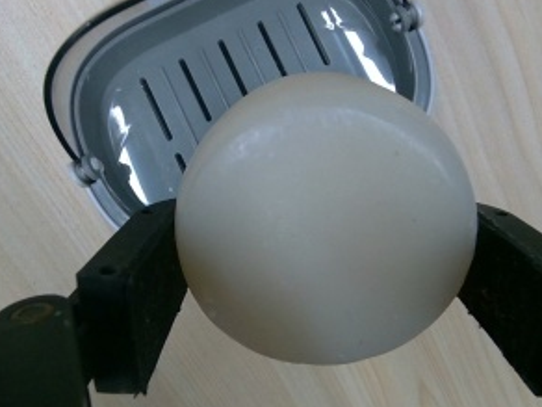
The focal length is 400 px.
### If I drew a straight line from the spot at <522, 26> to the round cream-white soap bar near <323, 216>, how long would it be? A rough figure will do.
The distance is about 18 centimetres.

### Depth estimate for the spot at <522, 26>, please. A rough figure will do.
Depth: 19 centimetres.

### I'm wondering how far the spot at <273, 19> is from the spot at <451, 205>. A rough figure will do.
About 11 centimetres apart.

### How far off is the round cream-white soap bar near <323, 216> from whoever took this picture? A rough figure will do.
Roughly 8 centimetres.

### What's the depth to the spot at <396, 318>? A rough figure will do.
The depth is 8 centimetres.

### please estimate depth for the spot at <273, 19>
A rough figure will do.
Roughly 15 centimetres.

